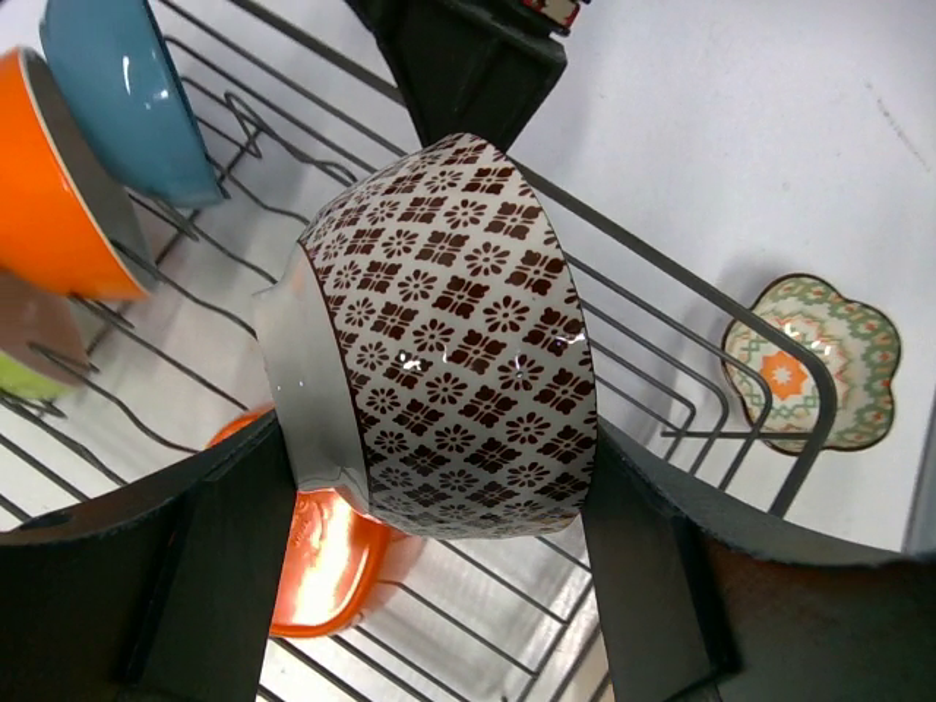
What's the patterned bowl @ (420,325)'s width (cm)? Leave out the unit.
6.8
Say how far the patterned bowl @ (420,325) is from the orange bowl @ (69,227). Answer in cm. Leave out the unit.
19.5
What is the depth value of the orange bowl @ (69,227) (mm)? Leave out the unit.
227
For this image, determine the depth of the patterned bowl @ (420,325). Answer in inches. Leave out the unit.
4.4
